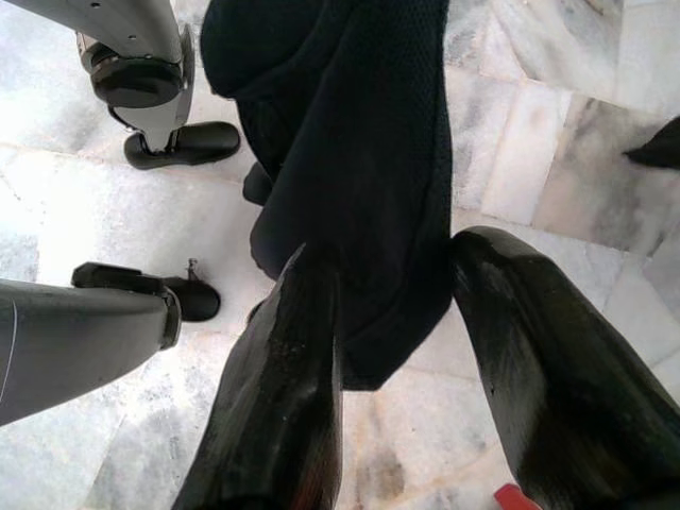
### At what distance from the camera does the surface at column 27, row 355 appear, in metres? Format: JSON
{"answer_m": 0.227}

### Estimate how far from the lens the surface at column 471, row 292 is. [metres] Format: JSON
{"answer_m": 0.083}

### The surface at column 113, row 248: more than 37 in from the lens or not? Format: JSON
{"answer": false}

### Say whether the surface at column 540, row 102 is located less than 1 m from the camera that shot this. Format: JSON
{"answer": true}

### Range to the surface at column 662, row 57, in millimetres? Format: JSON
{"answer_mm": 913}

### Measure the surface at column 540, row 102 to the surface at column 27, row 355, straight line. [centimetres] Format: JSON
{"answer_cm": 91.9}

